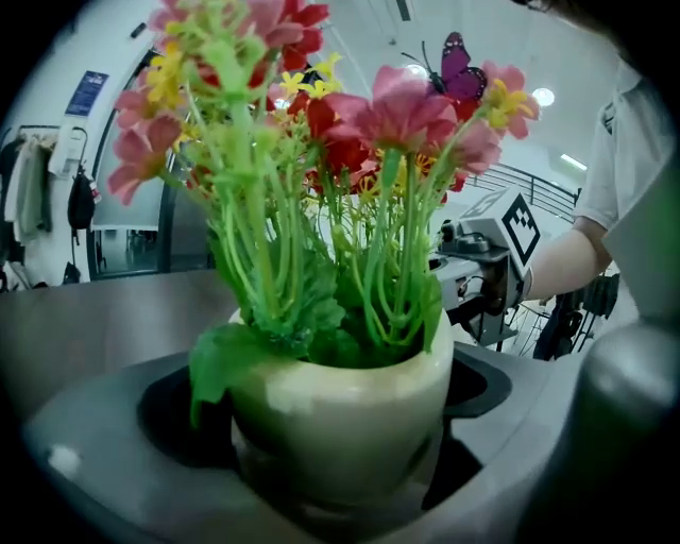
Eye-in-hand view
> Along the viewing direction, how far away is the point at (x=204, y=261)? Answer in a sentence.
From the lens, the point at (x=204, y=261) is about 1.948 m away.
